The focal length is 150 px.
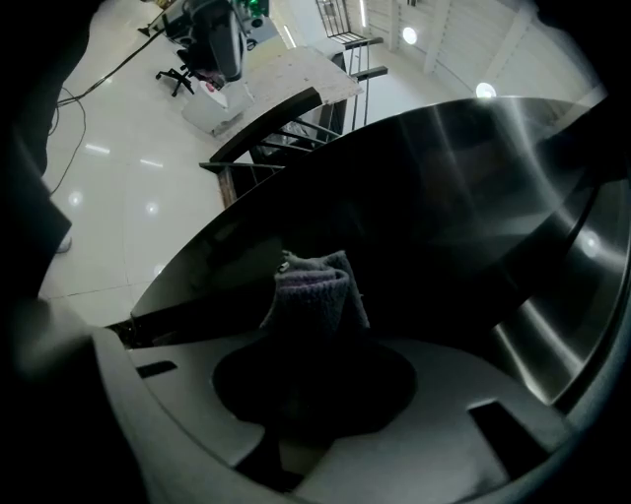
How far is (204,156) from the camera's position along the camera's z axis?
3.983 ft

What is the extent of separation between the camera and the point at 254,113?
132.8 centimetres

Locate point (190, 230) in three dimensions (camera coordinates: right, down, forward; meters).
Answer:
(-0.923, -0.110, 0.894)

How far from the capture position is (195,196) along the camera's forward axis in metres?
1.01

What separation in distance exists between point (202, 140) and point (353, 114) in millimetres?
2325

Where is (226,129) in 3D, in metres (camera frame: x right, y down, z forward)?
(-1.139, -1.478, 1.410)

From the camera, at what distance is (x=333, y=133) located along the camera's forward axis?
1.57m

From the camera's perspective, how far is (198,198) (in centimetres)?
103.8

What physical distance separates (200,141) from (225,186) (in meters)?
0.71

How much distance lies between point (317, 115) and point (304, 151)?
4.003ft

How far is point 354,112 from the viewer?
197.7 cm

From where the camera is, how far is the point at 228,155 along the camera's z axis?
1.23m

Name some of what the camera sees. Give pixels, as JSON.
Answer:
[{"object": "bunched grey cloth", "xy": [315, 291]}, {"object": "cable", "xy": [56, 119]}, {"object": "office chair", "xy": [183, 74]}]

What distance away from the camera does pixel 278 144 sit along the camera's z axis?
1447 mm

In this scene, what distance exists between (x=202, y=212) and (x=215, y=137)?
1.26m
